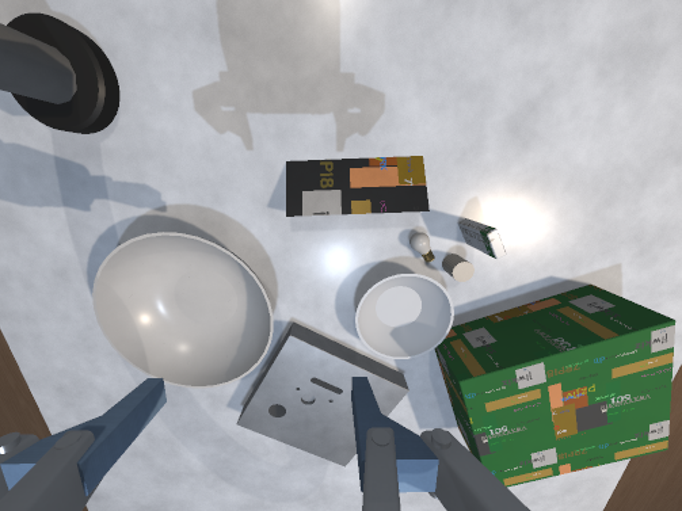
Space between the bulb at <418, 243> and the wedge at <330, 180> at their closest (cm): 2.6
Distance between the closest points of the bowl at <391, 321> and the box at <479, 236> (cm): 5.3
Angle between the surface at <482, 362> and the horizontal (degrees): 90
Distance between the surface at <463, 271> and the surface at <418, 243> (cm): 5.8
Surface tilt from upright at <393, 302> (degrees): 90
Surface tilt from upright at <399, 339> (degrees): 44
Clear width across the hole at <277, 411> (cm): 2.4
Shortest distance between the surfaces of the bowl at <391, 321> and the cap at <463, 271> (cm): 1.4
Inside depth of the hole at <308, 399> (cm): 0.5
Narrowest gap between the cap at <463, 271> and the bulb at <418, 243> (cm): 1.6
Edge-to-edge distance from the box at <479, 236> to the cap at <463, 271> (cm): 1.6
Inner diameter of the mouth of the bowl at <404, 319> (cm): 10.7
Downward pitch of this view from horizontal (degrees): 72
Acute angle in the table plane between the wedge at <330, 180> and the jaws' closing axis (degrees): 2
